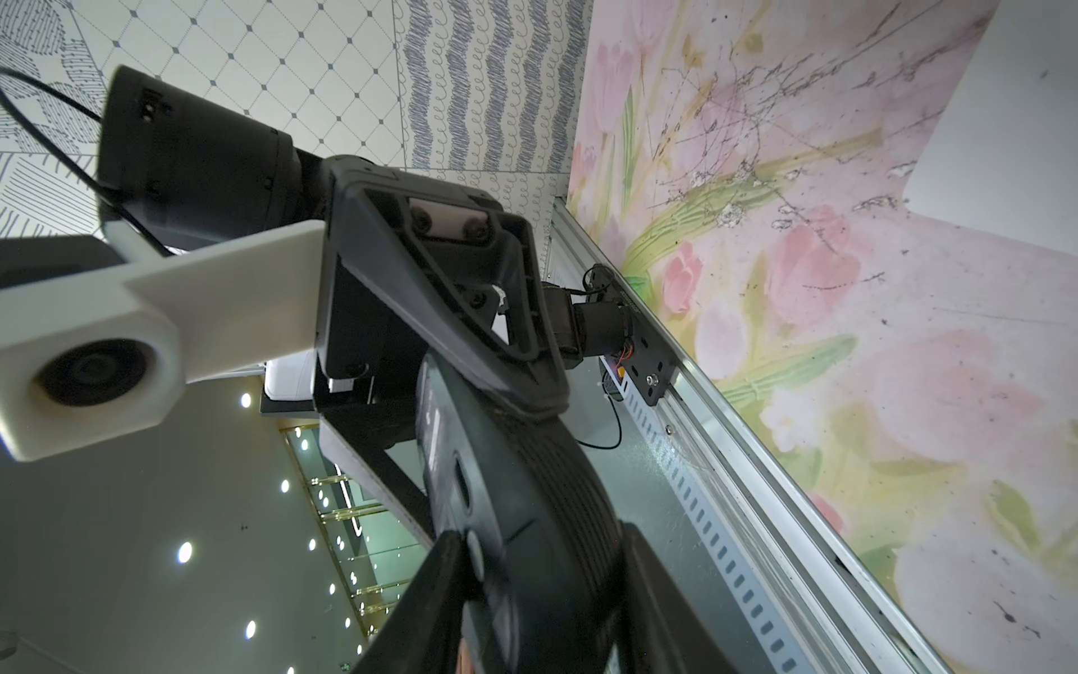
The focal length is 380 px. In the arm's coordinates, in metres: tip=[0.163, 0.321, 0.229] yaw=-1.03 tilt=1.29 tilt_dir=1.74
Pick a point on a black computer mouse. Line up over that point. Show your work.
Black computer mouse: at (525, 495)
Going straight down, the gripper lands at: (1037, 442)
Gap right in the image ≈ 0.015 m (measured in the arm's xy plane; from this camera angle, the point appears left of the landing spot)
Gap up in the image ≈ 0.021 m (measured in the arm's xy plane; from this camera angle, the point appears below the landing spot)
Image right, in the arm's axes = (cos(yaw), sin(yaw)) = (cos(-1.03), sin(-1.03)) = (0.515, -0.857)
Image up, in the arm's axes = (-sin(yaw), cos(yaw)) = (0.857, 0.515)
Move = gap right × image right + gap up × image up = 0.015 × (0.515, -0.857) + 0.021 × (0.857, 0.515) = (0.026, -0.002) m
Goal = tip + move = (0.163, 0.321) + (0.026, -0.002) = (0.189, 0.319) m
Distance to move = √(0.026² + (-0.002)²) = 0.026 m
Lined up to begin with (within 0.02 m)? 0.026 ≥ 0.02, so no
